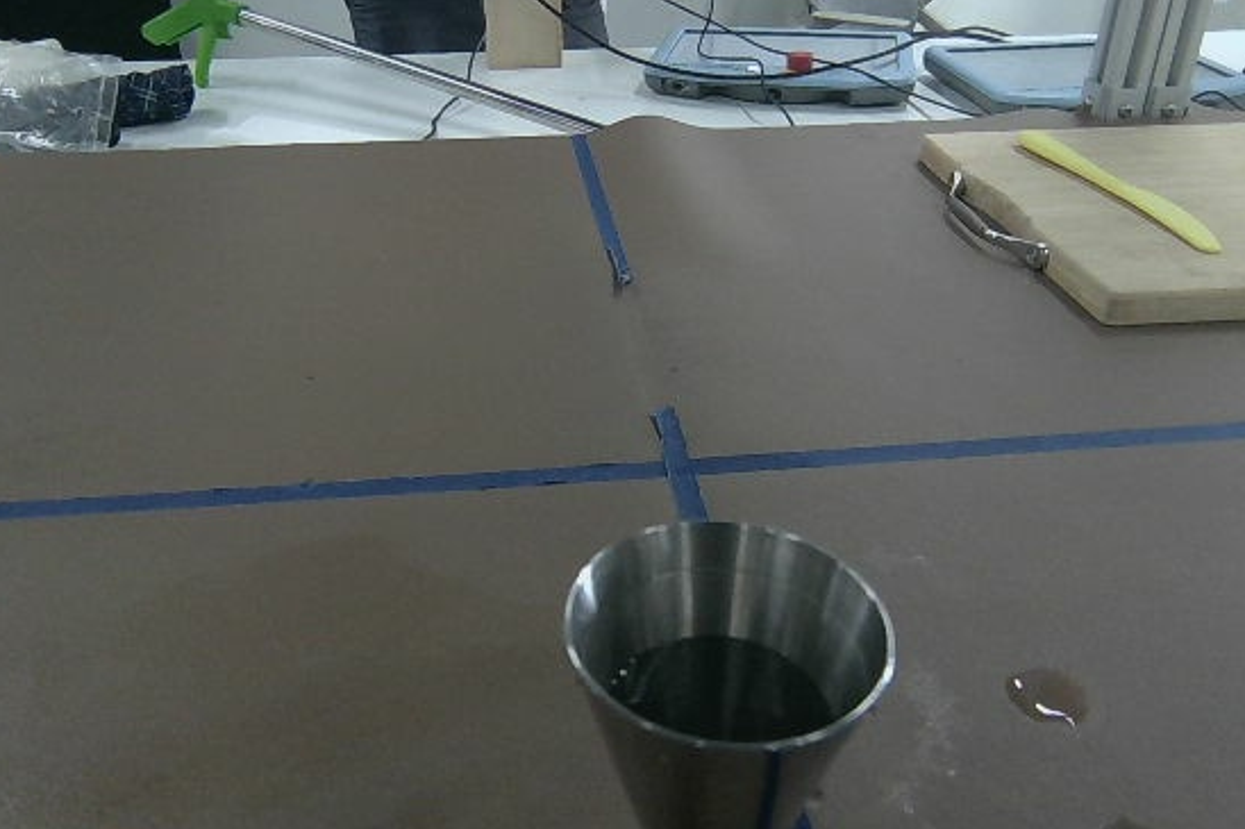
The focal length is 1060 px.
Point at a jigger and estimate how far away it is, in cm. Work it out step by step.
Position in the image: (730, 648)
Edges: (682, 522), (799, 815)
Size in pixels = sqrt((799 - 682)**2 + (815 - 522)**2) = 315 px
Physical size ~ 4.7 cm
Depth = focal length * physical size / size in pixels = 1060 * 4.7 / 315 = 15.8 cm
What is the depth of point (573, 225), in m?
0.591
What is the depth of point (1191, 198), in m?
0.574
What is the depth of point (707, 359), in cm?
45.8
